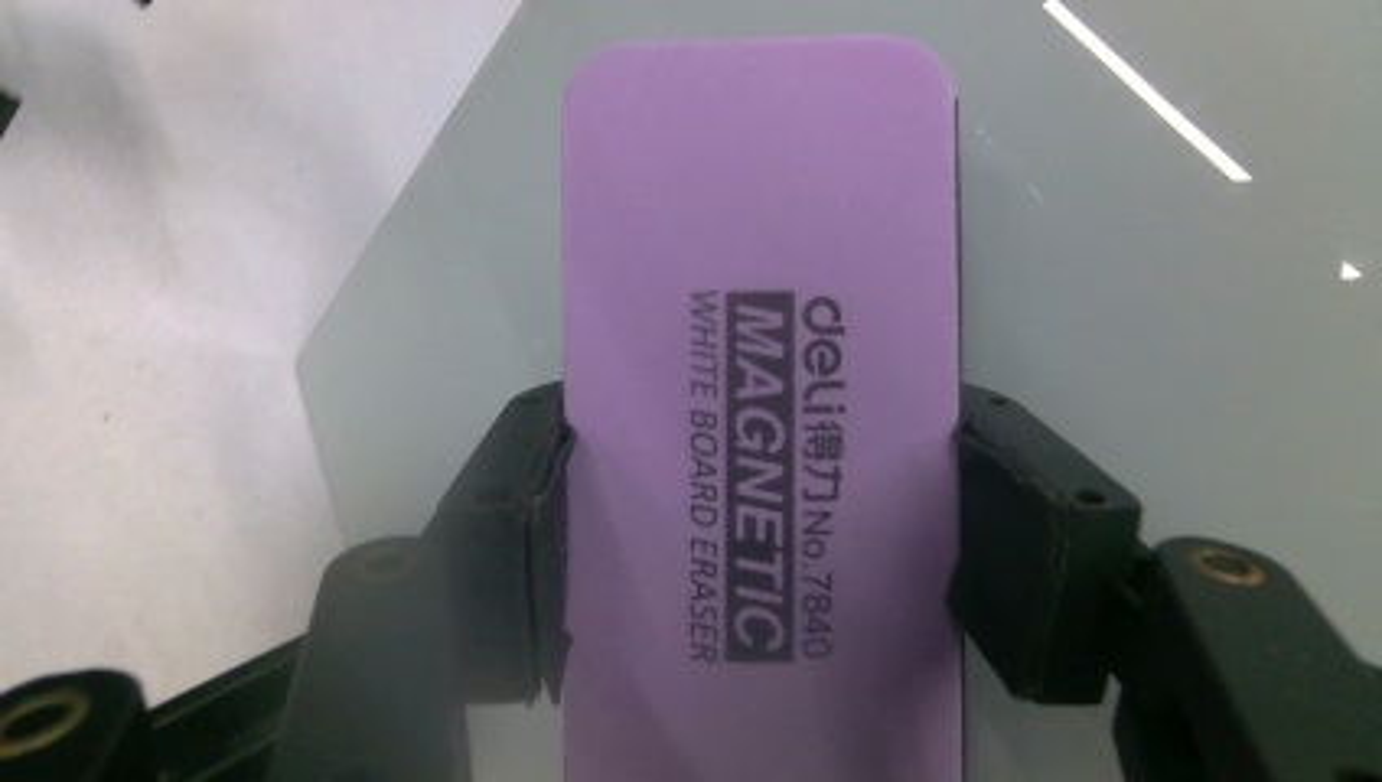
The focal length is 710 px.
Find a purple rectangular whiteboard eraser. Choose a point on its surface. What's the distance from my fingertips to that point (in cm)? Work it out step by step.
Where the fingertips would meet: pixel (745, 431), depth: about 11.2 cm
Purple rectangular whiteboard eraser: pixel (761, 154), depth: about 8.6 cm
Ahead = object depth - fingertip depth = 8.6 - 11.2 = -2.6 cm
Right of the fingertips: about 0.0 cm
Down from the fingertips: about -3.5 cm
Total distance = sqrt(ahead^2 + right^2 + down^2) = sqrt((-2.6)^2 + 0.0^2 + (-3.5)^2) = 4.4 cm
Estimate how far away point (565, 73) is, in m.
0.16
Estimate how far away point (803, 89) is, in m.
0.09
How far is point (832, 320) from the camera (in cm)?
8.6
